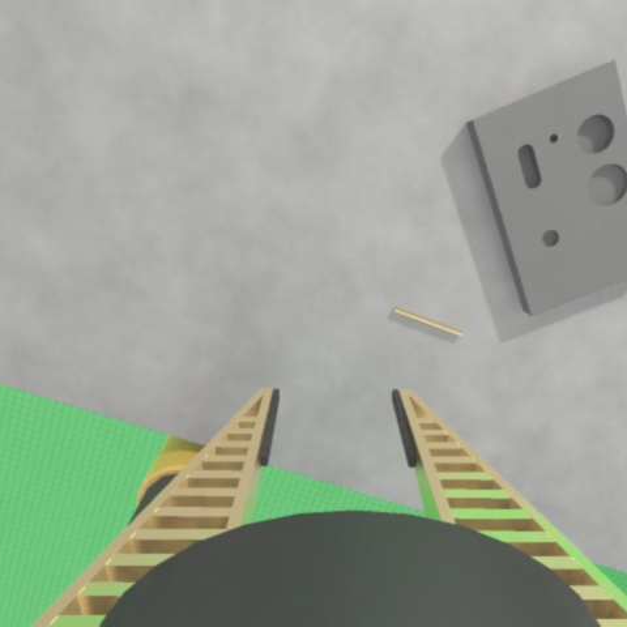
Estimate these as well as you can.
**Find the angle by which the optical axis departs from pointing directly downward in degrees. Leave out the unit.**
16

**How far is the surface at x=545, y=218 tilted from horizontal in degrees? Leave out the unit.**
0

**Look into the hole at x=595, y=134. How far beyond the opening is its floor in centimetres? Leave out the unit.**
0.9

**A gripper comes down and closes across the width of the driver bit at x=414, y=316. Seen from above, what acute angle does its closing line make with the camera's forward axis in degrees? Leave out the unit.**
20

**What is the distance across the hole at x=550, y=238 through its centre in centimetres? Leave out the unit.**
1.4

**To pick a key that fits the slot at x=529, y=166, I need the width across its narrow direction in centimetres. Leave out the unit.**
1.3

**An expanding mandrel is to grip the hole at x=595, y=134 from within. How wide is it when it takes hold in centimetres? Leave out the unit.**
2.9

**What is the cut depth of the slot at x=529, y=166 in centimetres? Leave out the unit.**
1.0

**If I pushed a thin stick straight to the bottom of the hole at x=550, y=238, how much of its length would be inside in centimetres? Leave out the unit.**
0.6

